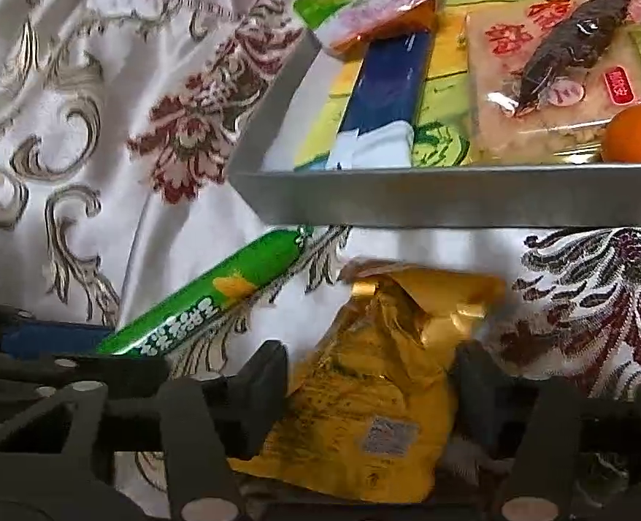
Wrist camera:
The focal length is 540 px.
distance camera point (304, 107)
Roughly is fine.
About 28 cm
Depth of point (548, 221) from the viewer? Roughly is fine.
About 18 cm
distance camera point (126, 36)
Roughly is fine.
About 38 cm
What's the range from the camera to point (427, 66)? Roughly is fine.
About 26 cm
